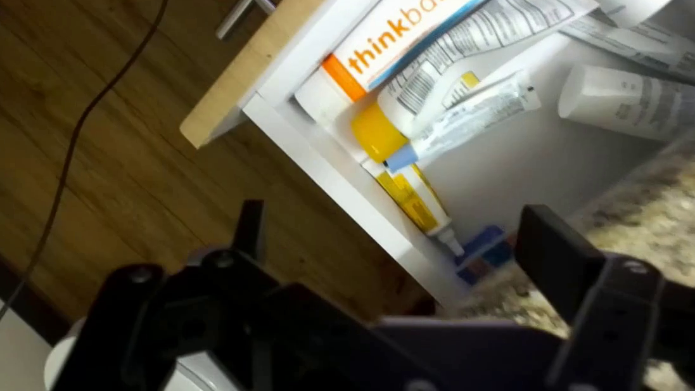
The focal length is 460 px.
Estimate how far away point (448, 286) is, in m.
0.299
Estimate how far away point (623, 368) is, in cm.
7.4
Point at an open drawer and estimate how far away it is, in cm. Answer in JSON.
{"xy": [362, 222], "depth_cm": 30.6}
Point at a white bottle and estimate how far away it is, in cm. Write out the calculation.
Pixel: (632, 102)
Opposite edges: (629, 135), (642, 75)
Apparent size = √((642 - 629)² + (135 - 75)²) = 61 px
Actual size ≈ 3.7 cm
Depth = focal length · actual size / apparent size = 460 · 3.7 / 61 = 27.9 cm
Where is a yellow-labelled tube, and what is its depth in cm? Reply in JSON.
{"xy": [413, 198], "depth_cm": 34.3}
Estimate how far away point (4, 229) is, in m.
1.462
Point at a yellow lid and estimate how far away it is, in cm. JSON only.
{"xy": [379, 132], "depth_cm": 31.5}
